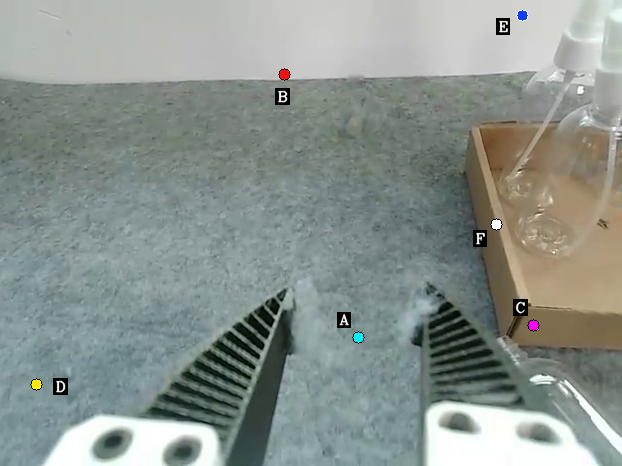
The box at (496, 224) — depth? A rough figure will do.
~251 millimetres
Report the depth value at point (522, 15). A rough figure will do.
~385 millimetres
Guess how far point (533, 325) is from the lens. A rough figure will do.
~228 millimetres
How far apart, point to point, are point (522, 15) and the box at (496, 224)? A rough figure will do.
~242 millimetres
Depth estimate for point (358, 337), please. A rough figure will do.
~256 millimetres
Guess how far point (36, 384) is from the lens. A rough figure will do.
~253 millimetres
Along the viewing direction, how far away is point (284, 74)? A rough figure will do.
~451 millimetres
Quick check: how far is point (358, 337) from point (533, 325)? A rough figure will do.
~93 millimetres
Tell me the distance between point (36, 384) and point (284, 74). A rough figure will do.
~345 millimetres
